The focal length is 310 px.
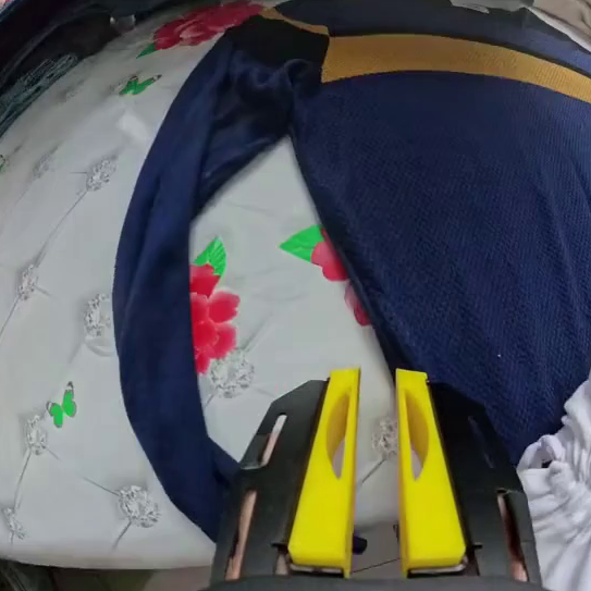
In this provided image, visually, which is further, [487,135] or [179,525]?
[487,135]

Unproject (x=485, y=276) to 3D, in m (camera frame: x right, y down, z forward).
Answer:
(0.137, -0.020, 0.198)

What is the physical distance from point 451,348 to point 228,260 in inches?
6.76

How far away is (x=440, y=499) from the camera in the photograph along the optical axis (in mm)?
56

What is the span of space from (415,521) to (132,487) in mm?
224

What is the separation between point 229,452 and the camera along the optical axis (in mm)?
187

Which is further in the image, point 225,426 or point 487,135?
point 487,135

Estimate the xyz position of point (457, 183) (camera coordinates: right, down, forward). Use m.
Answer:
(0.124, -0.098, 0.223)

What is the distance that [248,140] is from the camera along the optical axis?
25.0 centimetres

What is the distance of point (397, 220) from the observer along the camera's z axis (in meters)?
0.219

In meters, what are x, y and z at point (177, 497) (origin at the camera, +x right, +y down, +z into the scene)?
(-0.086, 0.123, 0.168)

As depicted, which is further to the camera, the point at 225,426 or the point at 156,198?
the point at 156,198

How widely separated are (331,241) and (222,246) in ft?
0.265

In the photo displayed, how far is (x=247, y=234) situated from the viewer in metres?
0.236

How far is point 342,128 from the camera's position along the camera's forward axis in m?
0.245

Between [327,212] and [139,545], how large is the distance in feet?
0.977

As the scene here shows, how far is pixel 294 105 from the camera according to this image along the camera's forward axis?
0.797 ft

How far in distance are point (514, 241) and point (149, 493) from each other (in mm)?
342

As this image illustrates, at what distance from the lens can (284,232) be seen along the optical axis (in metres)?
0.234

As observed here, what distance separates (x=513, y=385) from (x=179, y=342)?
237mm

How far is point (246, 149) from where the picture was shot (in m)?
0.247
